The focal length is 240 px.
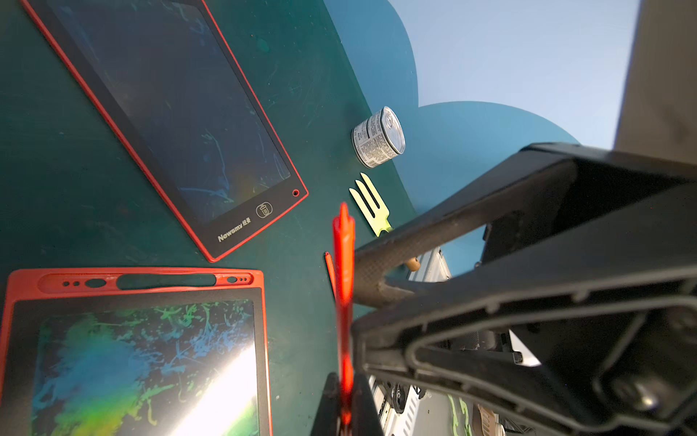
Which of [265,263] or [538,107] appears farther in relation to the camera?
[538,107]

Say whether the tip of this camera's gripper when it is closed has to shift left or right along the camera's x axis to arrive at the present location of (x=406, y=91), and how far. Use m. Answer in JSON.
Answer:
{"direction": "right", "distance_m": 0.124}

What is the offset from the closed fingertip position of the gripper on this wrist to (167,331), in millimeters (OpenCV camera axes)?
(-120, 10, 69)

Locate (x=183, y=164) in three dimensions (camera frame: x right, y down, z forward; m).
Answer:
(-0.129, -0.053, 0.194)

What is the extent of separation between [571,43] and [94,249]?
624mm

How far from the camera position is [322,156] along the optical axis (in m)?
0.34

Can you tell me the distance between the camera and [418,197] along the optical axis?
0.58 meters

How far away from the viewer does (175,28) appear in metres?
0.21

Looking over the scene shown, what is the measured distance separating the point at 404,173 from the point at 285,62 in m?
0.34

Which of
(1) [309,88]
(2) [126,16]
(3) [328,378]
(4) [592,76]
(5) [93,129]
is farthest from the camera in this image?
(4) [592,76]

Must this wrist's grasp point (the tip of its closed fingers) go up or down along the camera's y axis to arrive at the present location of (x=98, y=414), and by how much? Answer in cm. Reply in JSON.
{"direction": "down", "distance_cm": 4.2}

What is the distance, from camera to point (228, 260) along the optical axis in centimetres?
20.6

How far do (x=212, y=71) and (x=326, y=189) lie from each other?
165 mm

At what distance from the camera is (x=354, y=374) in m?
0.09

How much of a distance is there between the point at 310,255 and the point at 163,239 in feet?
0.46

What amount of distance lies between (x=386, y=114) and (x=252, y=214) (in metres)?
0.27

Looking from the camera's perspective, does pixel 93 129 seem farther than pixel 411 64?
No

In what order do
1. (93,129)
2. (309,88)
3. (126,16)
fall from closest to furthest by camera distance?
1. (93,129)
2. (126,16)
3. (309,88)

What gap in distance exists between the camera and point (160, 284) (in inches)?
6.60

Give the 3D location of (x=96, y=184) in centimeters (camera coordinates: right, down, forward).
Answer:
(-15.6, -3.0, 15.3)

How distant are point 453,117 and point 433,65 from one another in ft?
0.32

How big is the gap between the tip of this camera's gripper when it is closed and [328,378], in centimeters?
1.0

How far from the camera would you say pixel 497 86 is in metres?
0.44

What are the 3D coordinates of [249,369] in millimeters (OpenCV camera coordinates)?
(-78, 103, 201)

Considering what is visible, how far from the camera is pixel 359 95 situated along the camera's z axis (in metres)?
0.46

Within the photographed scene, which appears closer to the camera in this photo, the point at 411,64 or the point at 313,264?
the point at 313,264

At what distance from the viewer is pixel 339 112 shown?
390 mm
